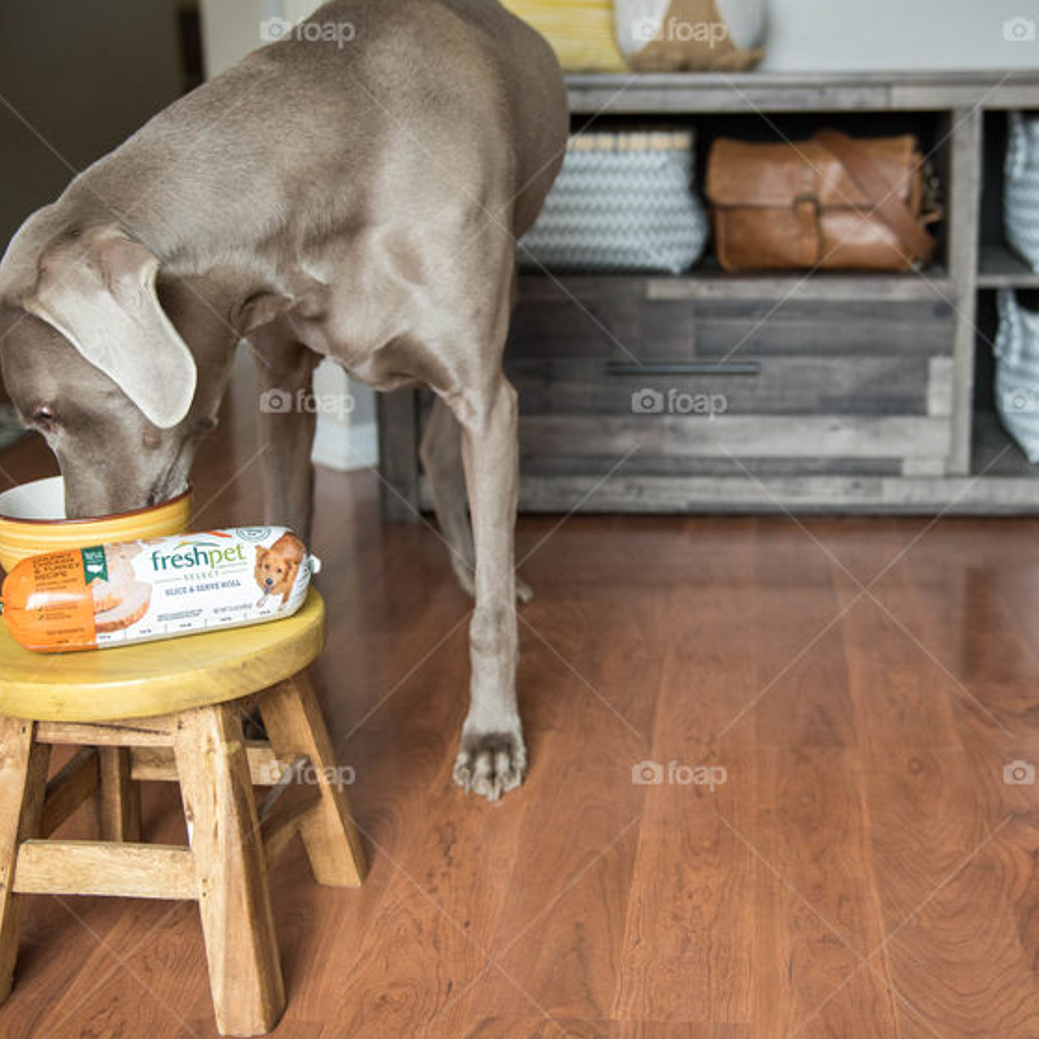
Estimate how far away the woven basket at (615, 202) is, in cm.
275.2
